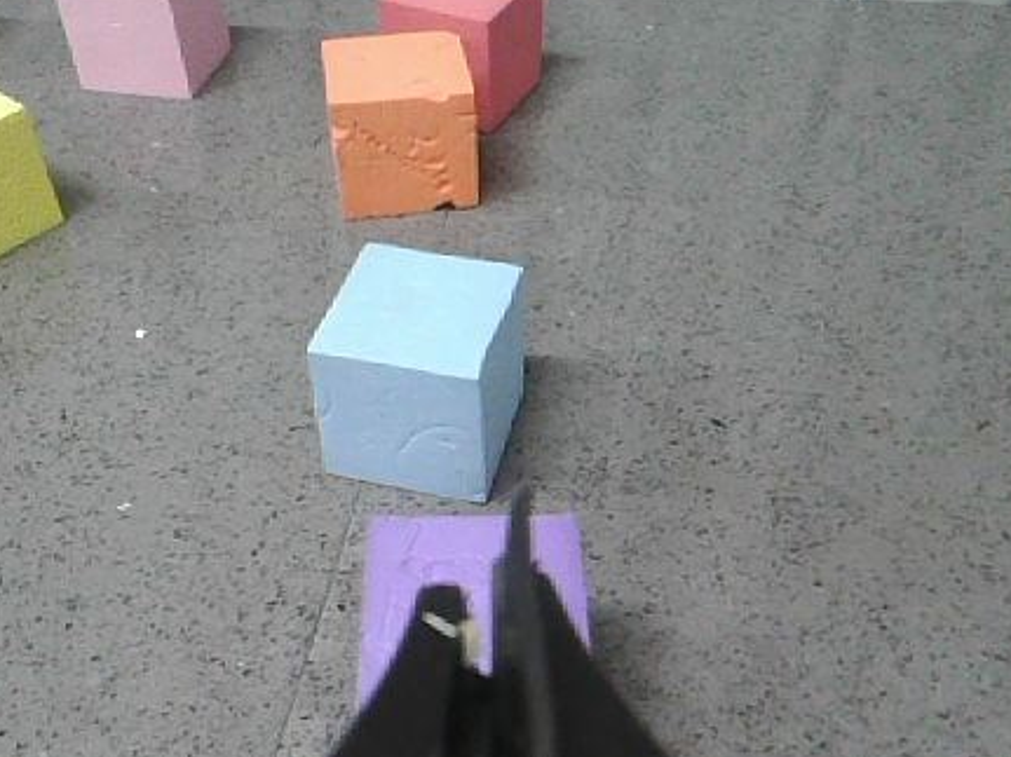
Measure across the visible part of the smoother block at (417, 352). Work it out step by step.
Physical size ≈ 8.2 cm
Edge pixels: (397, 486), (433, 255)
Size in pixels = √((433 - 397)² + (486 - 255)²) = 234 px
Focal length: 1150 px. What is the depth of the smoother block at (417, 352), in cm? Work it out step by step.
Depth = focal length × physical size / size in pixels = 1150 × 8.2 / 234 = 40.3 cm
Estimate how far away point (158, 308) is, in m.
0.485
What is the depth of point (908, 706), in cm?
33.8
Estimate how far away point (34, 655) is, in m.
0.360
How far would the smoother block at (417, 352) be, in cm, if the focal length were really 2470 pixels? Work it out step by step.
Depth = focal length × physical size / size in pixels = 2470 × 8.2 / 234 = 86.6 cm
